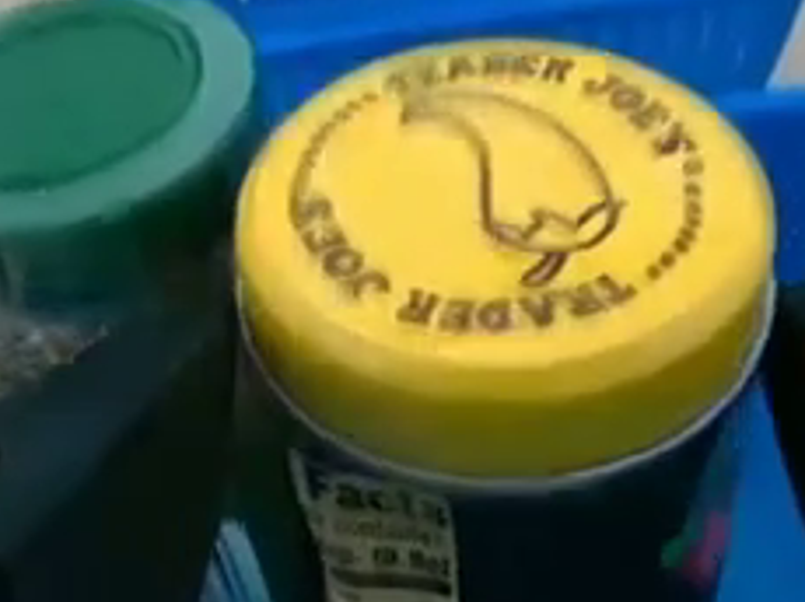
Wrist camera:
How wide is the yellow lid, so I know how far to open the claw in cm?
About 4.5 centimetres.
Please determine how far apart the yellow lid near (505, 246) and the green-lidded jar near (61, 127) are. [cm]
About 5.3 centimetres.
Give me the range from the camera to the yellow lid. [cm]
About 9.7 centimetres.
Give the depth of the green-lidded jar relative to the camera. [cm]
About 12.2 centimetres.
